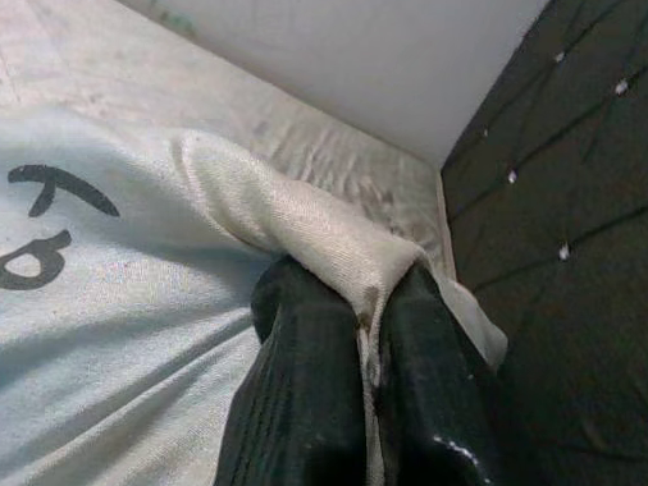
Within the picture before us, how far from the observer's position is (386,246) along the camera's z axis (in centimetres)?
8.6

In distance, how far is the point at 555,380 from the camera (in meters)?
0.518

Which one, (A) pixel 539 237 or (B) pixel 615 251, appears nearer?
(B) pixel 615 251

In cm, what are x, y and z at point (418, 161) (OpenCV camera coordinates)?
(21.7, -18.7, 122.6)

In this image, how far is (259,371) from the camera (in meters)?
0.067

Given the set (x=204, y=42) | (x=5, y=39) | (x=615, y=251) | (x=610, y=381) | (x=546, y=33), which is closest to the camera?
(x=610, y=381)

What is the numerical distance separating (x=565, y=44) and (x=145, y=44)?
0.778 meters

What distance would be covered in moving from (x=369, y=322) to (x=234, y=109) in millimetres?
970

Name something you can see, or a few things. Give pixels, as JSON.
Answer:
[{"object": "pale wall", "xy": [324, 31]}]

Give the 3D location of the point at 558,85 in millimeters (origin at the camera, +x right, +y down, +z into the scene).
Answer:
(370, -249, 841)

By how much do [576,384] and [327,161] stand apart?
0.619 meters

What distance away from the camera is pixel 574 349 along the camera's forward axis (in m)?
0.513

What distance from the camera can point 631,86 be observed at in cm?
64.6

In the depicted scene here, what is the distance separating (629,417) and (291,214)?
0.428 m

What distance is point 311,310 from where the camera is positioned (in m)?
0.073

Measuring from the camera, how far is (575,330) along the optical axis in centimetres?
52.5

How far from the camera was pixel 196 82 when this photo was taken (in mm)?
1009

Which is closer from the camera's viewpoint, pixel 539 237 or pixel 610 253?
pixel 610 253
